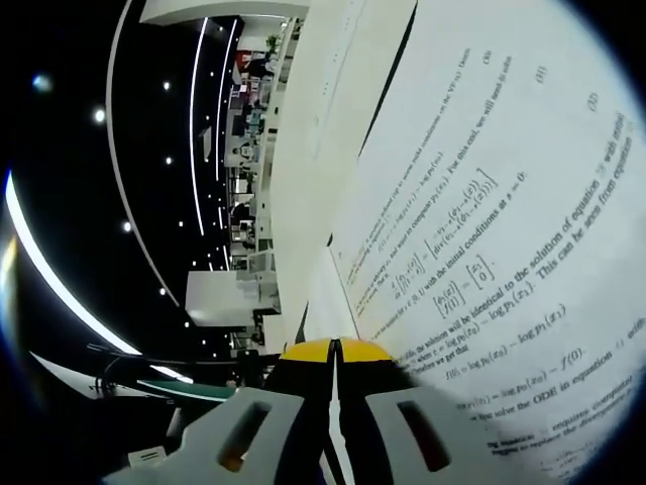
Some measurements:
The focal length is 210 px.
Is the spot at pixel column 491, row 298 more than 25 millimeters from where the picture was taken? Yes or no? Yes
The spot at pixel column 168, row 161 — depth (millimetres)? 3106 millimeters
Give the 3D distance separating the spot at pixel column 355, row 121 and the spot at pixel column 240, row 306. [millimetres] 4357 millimeters
